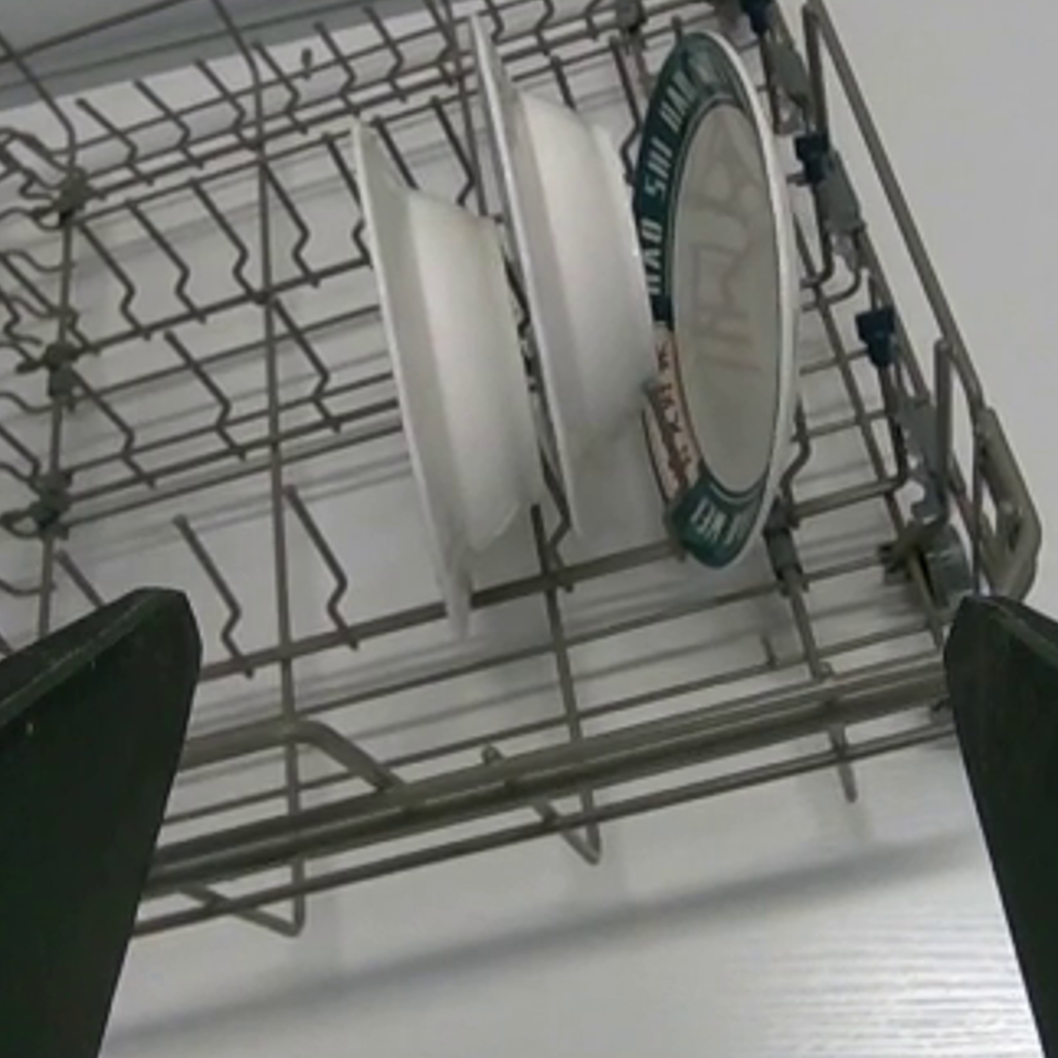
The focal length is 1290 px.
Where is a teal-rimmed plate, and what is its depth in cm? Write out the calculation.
Position in the image: (715, 309)
Edges: (688, 35), (750, 542)
Size in pixels = √((750 − 688)² + (542 − 35)²) = 511 px
True size ≈ 17.2 cm
Distance = focal length × true size ÷ size in pixels = 1290 × 17.2 ÷ 511 = 43.4 cm
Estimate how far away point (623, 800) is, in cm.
46.4
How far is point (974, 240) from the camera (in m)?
0.563
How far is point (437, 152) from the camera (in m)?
0.648
